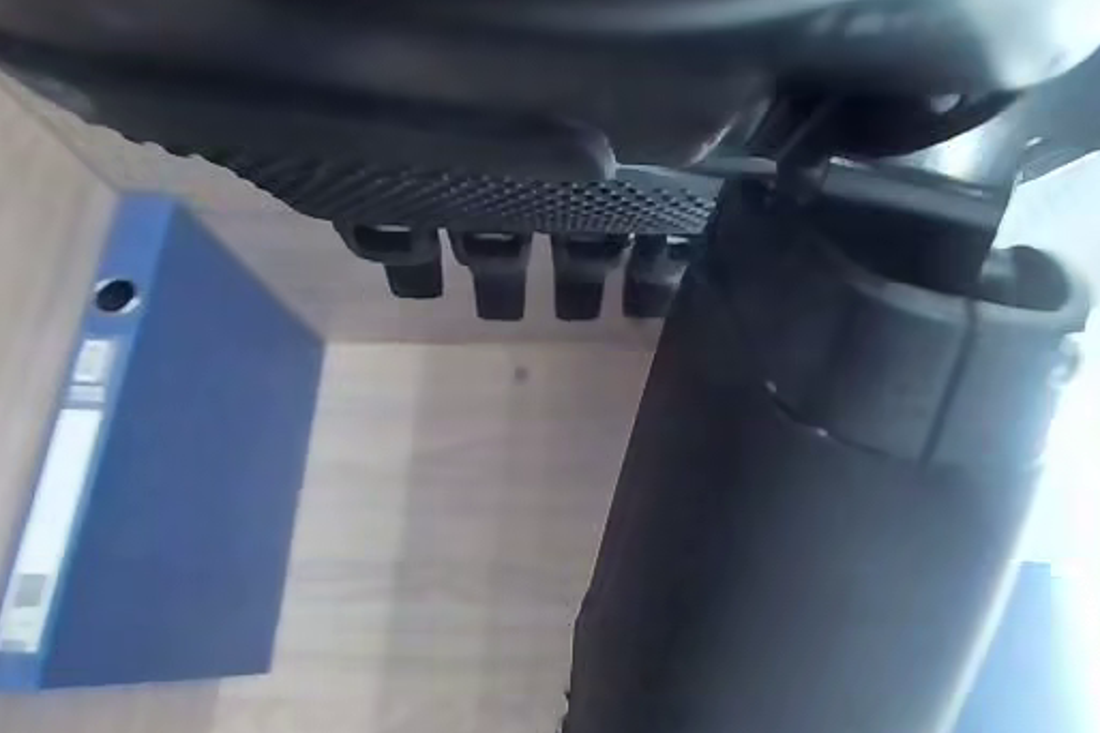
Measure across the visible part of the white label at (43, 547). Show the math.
Physical size ~ 13.2 cm
Edges: (13, 652), (84, 409)
Apparent size = sqrt((84 - 13)**2 + (652 - 409)**2) = 253 px
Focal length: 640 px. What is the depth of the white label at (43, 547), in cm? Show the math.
Distance from the camera = focal length * physical size / apparent size = 640 * 13.2 / 253 = 33.4 cm
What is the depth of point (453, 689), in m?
0.54
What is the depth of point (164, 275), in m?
0.41
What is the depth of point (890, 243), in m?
0.05
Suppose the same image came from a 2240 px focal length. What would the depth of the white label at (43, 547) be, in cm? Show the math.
Distance from the camera = focal length * physical size / apparent size = 2240 * 13.2 / 253 = 116.9 cm
